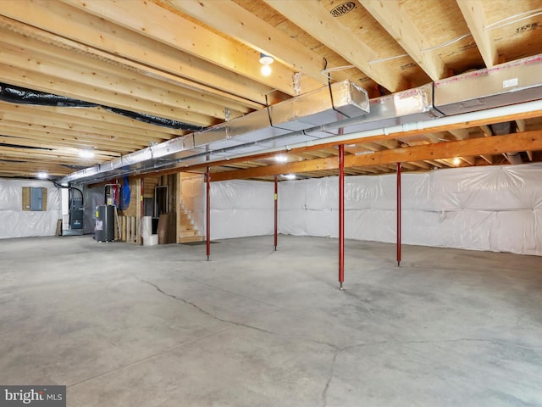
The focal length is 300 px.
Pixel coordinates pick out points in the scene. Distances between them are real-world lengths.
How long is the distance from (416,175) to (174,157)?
20.0 ft

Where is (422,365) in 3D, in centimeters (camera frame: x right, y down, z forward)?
(97, 103, 194)

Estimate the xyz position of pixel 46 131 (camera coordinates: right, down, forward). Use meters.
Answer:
(-2.86, -0.92, 3.86)

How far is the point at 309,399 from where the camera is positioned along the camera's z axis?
159cm

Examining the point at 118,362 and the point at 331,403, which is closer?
the point at 331,403

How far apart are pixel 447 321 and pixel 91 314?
10.6 ft

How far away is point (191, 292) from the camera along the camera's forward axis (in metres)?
3.55

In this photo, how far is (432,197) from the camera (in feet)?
24.7

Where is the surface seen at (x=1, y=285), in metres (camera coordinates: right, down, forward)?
(-3.43, 1.04, 3.85)

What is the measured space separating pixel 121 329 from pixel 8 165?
22.8 feet

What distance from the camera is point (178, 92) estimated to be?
2.88m

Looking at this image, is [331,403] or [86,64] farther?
[86,64]

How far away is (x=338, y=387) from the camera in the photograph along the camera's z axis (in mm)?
1697

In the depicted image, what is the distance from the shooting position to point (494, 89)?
6.82 ft

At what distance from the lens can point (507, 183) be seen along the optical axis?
6492 millimetres

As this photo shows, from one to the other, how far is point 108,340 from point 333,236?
25.5 feet

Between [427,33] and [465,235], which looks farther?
[465,235]

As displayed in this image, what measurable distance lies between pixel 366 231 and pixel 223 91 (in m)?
7.09

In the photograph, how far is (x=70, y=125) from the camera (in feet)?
12.0

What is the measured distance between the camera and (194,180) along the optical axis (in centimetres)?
864

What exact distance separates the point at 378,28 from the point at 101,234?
8661 mm

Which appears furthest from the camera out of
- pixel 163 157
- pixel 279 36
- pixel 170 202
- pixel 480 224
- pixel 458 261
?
pixel 170 202

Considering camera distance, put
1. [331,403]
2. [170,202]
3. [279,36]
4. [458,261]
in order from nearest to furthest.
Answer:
[331,403] → [279,36] → [458,261] → [170,202]
